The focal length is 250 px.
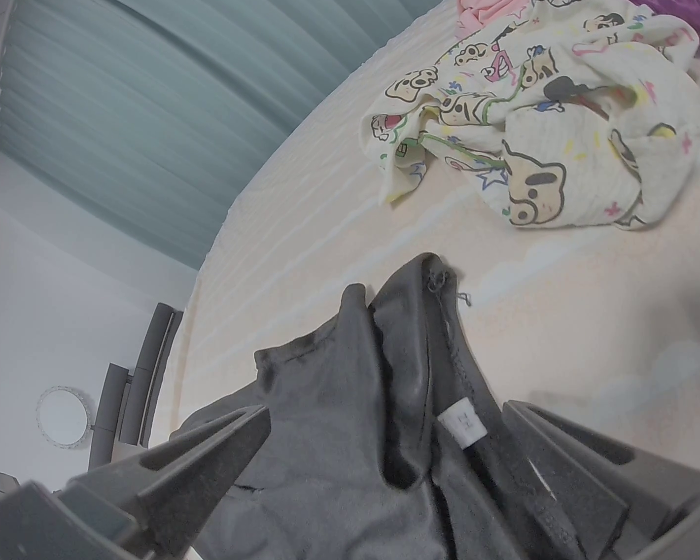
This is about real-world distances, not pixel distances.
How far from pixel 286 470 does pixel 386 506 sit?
100 mm

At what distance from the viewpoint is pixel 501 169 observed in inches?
5.73

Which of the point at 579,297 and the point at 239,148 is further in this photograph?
the point at 239,148

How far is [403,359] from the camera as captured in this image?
136mm

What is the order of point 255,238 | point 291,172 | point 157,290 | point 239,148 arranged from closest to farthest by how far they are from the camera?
1. point 255,238
2. point 291,172
3. point 239,148
4. point 157,290

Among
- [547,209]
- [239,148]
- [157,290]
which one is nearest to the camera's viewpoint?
[547,209]

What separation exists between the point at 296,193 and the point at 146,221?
2.277 meters

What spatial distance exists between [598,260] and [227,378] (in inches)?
17.20

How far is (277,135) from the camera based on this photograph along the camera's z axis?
56.23 inches

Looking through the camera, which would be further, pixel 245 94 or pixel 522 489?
pixel 245 94

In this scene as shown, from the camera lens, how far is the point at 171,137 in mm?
1404

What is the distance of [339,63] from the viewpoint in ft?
3.565

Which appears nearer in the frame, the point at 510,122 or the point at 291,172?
the point at 510,122

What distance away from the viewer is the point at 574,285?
94mm

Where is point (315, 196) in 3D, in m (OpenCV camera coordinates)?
(-0.057, -0.132, 0.397)

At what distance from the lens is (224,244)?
3.068ft

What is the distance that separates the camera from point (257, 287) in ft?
1.341

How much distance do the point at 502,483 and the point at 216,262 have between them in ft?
3.224

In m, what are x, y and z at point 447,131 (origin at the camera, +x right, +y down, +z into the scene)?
(0.070, -0.109, 0.162)

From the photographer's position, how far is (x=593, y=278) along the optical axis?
3.48 inches

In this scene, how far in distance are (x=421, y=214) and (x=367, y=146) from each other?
8.4 centimetres

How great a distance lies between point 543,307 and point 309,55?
1536 mm

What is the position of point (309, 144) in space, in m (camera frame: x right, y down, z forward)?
(-0.116, -0.367, 0.651)
